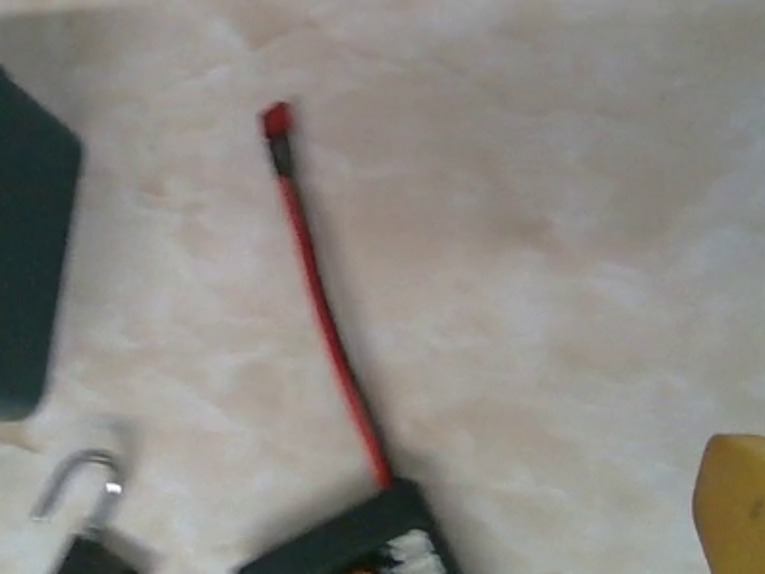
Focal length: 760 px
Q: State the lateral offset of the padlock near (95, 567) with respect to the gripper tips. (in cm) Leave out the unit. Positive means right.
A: -7.7
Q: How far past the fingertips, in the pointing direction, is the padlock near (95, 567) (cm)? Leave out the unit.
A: 11.1
